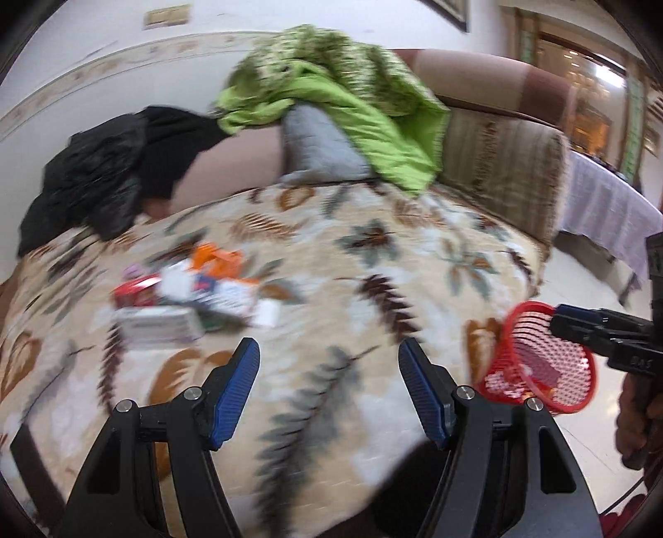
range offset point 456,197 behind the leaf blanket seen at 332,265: 30.0 cm
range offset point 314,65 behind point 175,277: 42.9 cm
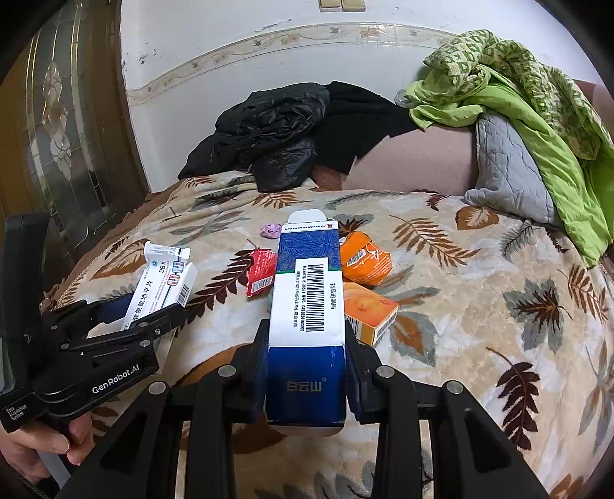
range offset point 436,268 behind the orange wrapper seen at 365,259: 3.9 cm
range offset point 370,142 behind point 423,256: 23.6 cm
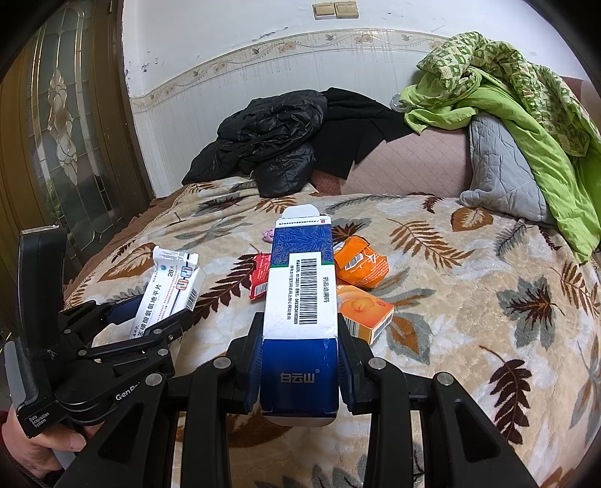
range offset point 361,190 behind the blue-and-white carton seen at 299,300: 49.2 cm
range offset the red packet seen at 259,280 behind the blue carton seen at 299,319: 19.5 cm
